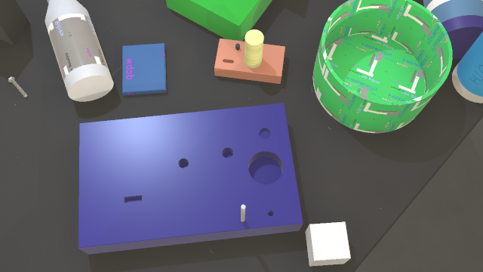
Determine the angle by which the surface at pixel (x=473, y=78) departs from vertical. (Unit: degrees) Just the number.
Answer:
0
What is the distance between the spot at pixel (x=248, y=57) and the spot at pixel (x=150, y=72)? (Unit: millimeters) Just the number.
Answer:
115
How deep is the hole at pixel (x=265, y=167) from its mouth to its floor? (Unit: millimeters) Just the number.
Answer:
17
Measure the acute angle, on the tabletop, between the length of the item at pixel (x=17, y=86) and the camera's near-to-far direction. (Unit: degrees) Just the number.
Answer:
44
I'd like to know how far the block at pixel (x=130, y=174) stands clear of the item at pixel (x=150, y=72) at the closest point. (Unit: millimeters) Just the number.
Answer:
44
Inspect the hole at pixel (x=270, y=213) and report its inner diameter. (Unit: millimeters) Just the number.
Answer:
6
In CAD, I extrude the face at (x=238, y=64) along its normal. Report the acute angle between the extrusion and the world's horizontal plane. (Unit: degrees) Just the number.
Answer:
90
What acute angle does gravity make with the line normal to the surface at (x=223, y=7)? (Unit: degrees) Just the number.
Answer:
0
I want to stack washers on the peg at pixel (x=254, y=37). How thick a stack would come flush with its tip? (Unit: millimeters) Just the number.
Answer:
47
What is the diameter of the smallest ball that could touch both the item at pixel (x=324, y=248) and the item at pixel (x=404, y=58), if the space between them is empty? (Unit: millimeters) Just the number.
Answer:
113
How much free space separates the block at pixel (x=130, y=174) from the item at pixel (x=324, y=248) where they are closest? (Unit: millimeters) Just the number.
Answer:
6
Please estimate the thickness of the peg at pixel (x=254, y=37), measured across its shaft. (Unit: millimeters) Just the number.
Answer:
20
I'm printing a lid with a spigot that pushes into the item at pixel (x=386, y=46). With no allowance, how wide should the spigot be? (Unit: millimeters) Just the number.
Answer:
127
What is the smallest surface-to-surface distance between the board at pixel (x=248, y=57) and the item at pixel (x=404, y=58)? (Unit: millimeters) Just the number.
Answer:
35
